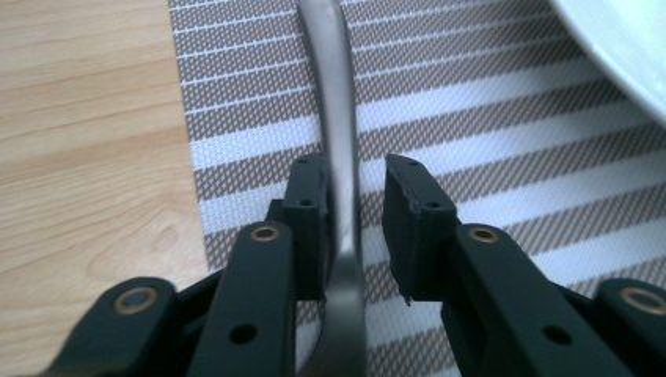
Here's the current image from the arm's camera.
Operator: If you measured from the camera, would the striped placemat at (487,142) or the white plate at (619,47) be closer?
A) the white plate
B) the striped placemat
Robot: A
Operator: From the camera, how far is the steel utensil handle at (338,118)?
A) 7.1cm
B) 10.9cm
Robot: B
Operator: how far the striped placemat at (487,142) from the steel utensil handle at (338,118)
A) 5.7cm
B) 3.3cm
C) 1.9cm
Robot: A
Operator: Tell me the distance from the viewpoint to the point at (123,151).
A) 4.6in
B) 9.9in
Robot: A
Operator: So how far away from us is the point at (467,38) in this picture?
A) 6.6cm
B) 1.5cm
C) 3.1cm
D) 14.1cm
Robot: D
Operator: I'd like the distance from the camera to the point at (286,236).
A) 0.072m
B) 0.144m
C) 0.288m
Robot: A
